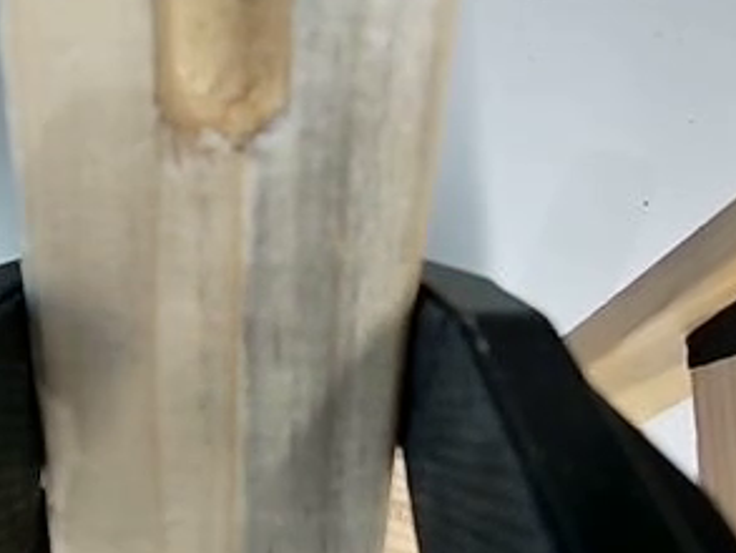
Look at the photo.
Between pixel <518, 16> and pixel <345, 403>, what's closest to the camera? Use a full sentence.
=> Comparing pixel <518, 16> and pixel <345, 403>, the smaller distance from the camera belongs to pixel <345, 403>.
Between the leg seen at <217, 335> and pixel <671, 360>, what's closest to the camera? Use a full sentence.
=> Comparing the leg seen at <217, 335> and pixel <671, 360>, the smaller distance from the camera belongs to the leg seen at <217, 335>.
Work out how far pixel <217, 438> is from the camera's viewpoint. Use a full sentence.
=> Pixel <217, 438> has a depth from the camera of 81mm.
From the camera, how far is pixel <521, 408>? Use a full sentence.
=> In camera coordinates, pixel <521, 408> has a depth of 66mm.
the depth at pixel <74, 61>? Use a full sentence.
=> From where the picture was taken, pixel <74, 61> is about 63mm away.
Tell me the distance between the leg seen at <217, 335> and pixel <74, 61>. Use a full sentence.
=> The Euclidean distance from the leg seen at <217, 335> to pixel <74, 61> measures 30mm.
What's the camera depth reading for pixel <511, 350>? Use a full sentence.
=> The photo places pixel <511, 350> at a depth of 72mm.
